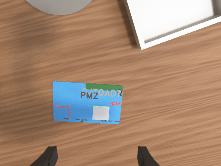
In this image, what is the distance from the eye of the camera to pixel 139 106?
216 mm

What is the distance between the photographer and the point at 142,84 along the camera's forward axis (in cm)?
20.7

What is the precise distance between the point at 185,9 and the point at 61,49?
0.14 meters

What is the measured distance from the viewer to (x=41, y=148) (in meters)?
0.23

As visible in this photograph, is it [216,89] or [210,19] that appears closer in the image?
[210,19]

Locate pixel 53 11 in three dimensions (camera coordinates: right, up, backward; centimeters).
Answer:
(-6.0, 7.5, -17.6)

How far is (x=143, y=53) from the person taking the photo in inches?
7.72

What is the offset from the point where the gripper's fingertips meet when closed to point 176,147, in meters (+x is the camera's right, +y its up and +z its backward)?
(0.103, -0.039, -0.110)

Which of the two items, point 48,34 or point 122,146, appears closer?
point 48,34

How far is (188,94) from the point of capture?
0.21m

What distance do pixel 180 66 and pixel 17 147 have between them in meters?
0.24

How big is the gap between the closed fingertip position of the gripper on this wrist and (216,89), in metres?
0.17

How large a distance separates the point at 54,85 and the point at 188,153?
8.20 inches

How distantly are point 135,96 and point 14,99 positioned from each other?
0.15 m

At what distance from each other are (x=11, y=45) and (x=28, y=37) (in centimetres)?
2.1

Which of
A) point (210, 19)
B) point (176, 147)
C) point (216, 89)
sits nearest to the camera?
point (210, 19)

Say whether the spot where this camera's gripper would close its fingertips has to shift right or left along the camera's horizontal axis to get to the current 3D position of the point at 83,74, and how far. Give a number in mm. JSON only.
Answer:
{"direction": "left", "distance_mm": 23}

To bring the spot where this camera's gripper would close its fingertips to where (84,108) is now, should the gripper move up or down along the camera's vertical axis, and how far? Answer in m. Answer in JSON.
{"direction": "up", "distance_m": 0.020}

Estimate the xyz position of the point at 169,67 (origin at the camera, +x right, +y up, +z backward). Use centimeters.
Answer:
(7.1, 1.9, -20.2)

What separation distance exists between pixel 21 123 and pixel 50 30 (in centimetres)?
12.7

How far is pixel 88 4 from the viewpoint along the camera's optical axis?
179 mm

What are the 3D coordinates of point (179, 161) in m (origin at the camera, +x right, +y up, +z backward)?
(0.100, -0.114, -0.245)

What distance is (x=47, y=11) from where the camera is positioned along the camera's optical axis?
176mm

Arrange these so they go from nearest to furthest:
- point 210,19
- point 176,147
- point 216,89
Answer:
point 210,19 < point 216,89 < point 176,147

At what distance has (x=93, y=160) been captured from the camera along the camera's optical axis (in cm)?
24.0

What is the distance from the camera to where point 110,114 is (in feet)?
0.71
